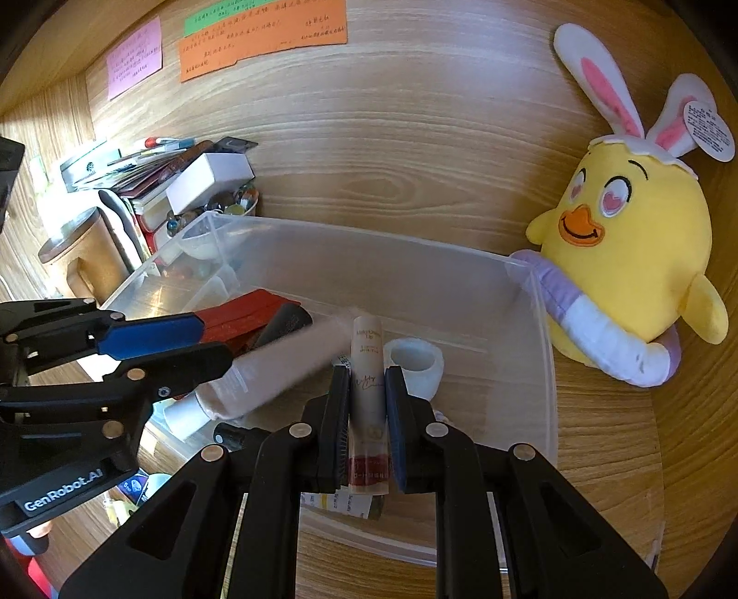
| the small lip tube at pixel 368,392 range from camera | 11 cm. |
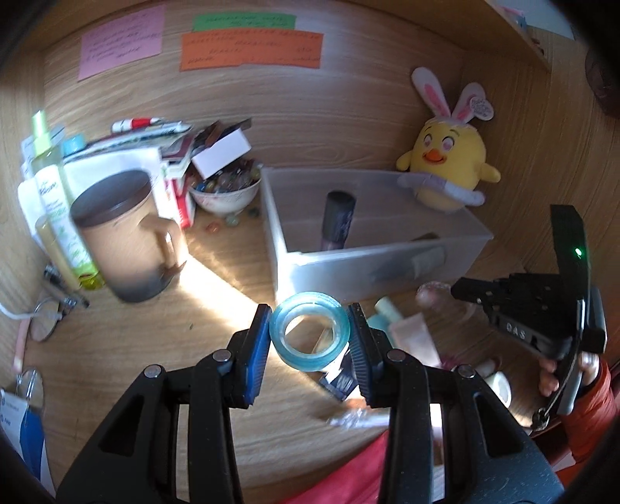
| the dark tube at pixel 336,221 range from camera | 21 cm. |
